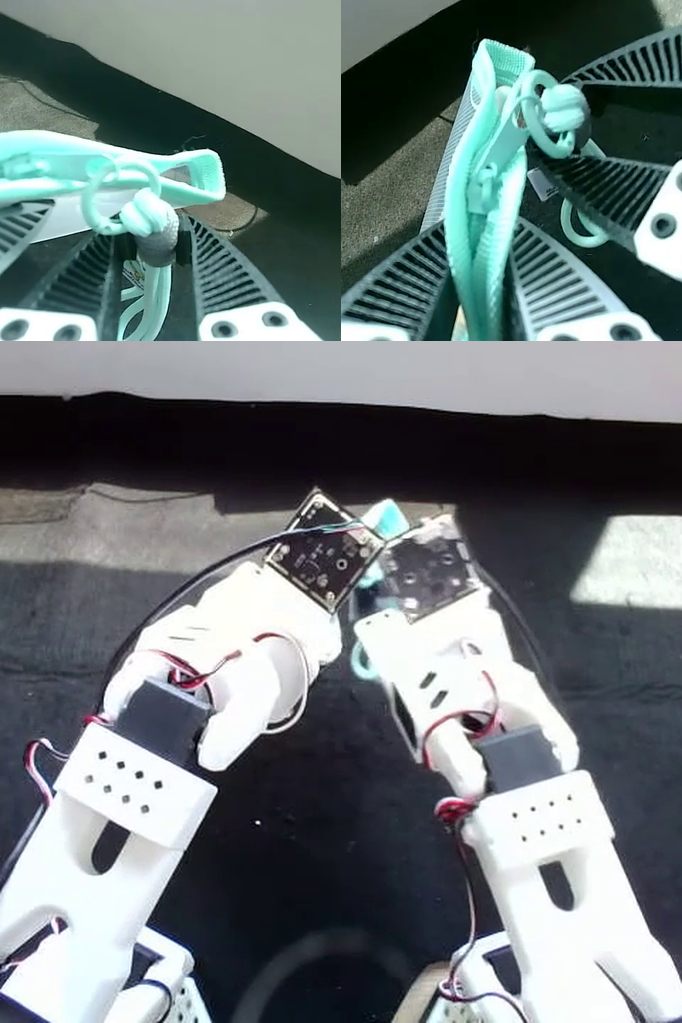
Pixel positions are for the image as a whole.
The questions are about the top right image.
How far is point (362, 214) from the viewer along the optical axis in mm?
261

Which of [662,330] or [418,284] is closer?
[418,284]

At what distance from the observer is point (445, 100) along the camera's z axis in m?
0.27

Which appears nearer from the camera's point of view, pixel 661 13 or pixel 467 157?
pixel 467 157

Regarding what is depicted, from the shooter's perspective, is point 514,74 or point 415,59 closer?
point 514,74

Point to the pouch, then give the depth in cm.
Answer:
(492,160), 11.2 cm

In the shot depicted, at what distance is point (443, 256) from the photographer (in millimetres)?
104

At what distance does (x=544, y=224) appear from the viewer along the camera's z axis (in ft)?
0.80

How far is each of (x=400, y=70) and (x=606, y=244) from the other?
18.6 centimetres

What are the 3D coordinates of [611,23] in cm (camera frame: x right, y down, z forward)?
(6.9, -10.1, 26.2)

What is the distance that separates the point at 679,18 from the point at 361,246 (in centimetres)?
25.8

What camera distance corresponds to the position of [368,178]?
10.50 inches

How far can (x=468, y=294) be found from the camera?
102mm

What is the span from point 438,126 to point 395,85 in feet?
0.15

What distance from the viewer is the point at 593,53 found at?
260 millimetres

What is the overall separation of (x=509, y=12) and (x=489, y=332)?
23.0 centimetres

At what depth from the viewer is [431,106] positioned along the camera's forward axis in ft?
0.89

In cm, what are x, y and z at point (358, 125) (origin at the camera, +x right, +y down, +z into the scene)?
(-11.0, -3.2, 27.6)
